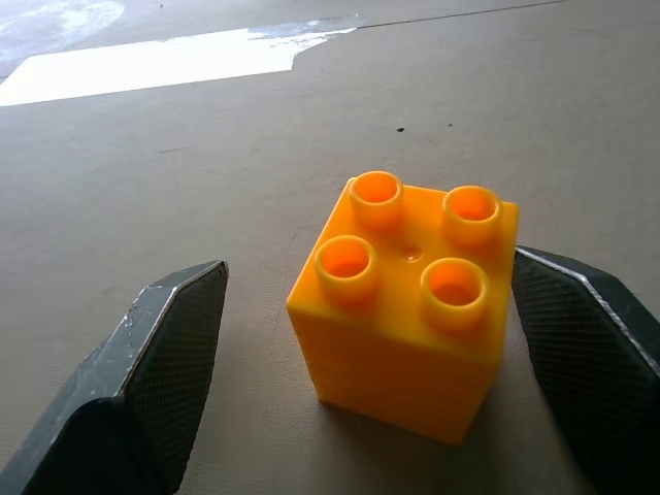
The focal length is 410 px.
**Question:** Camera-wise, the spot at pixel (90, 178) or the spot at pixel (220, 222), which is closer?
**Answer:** spot at pixel (220, 222)

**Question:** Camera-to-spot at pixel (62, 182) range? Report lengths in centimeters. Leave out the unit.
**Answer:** 16.3

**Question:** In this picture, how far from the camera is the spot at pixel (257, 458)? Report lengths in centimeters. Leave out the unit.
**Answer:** 8.6

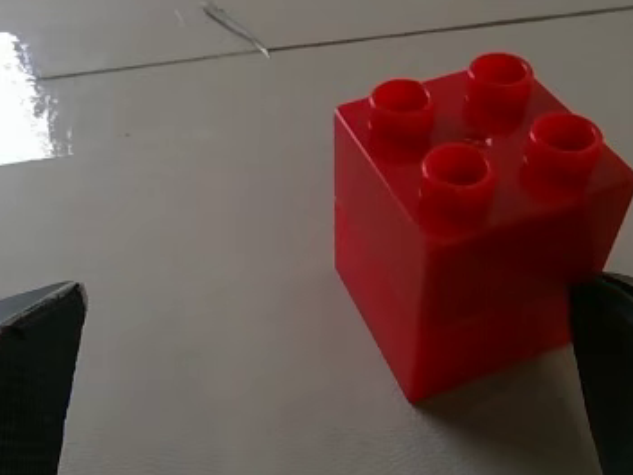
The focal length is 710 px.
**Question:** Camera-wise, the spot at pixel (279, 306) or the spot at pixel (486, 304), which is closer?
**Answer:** spot at pixel (486, 304)

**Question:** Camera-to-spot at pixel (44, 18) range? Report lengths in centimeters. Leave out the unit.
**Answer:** 19.8

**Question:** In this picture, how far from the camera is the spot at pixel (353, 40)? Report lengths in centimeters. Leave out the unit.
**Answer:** 18.1

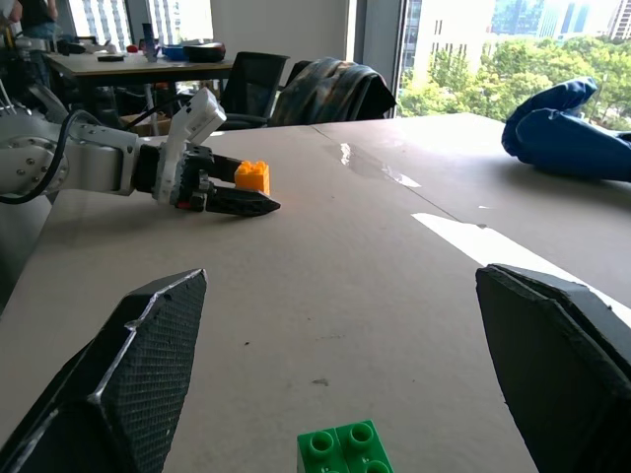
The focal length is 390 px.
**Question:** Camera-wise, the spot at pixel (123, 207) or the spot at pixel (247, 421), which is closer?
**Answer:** spot at pixel (247, 421)

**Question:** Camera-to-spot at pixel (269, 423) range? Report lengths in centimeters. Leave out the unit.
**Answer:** 19.8

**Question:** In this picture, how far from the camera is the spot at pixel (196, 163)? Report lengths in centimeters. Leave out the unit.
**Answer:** 38.5

